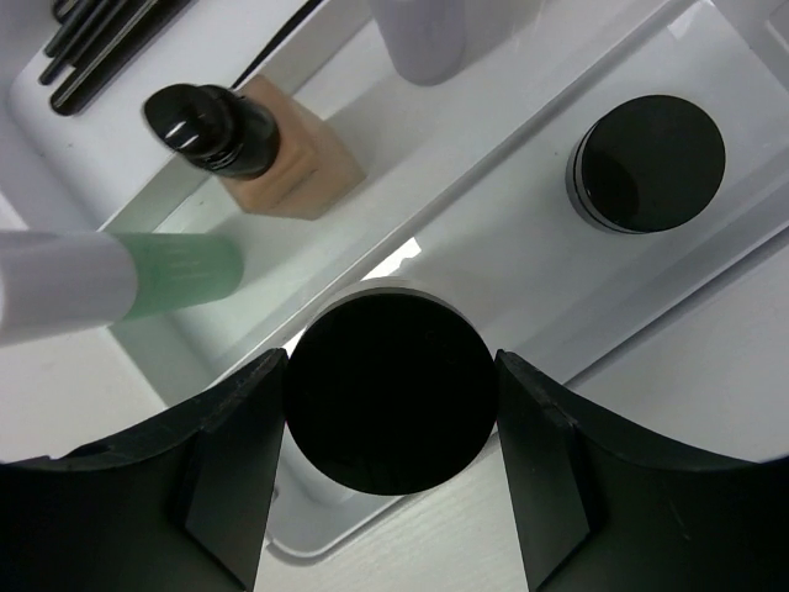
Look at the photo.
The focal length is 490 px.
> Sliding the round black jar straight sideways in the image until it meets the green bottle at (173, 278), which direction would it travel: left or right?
Left.
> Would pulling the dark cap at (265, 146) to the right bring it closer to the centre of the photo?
Yes.
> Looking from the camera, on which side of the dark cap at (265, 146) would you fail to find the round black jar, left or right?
Left.
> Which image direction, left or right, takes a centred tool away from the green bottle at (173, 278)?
Right.
